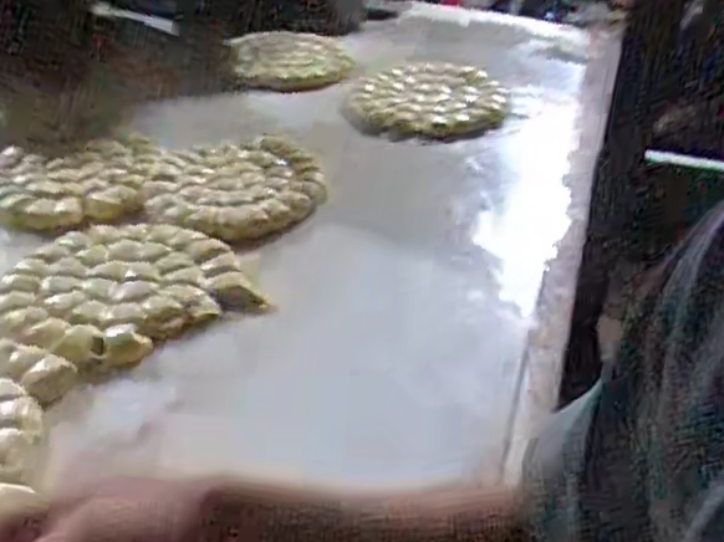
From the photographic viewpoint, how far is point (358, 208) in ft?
3.748

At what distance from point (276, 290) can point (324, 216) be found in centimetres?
18.2

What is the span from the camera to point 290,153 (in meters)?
1.165

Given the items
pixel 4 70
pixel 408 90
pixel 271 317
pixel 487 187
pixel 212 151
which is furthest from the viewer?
pixel 4 70

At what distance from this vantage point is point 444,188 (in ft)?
4.124

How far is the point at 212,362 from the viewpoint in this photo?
849mm

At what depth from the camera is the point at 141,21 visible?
5.123 feet

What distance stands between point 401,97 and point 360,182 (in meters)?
0.300

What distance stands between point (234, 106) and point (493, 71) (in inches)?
19.27

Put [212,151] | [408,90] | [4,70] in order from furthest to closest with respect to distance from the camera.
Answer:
1. [4,70]
2. [408,90]
3. [212,151]

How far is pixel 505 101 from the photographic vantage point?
137.7 cm

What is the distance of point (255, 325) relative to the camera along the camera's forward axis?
90.2cm

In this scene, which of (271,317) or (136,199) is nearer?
(271,317)

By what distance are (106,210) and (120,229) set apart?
0.078 m

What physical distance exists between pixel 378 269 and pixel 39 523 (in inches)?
28.45

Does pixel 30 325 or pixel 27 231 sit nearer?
pixel 30 325

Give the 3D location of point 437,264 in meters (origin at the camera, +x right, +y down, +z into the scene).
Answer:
(0.097, -0.009, 0.989)

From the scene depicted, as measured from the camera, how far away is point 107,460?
77.5 centimetres

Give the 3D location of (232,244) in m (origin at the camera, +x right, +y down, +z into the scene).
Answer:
(-0.167, -0.034, 0.982)

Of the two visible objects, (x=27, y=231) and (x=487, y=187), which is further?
(x=487, y=187)

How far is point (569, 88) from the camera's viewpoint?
4.897 ft

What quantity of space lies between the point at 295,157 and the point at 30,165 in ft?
1.249

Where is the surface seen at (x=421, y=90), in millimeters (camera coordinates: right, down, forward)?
(109, -335, 1416)
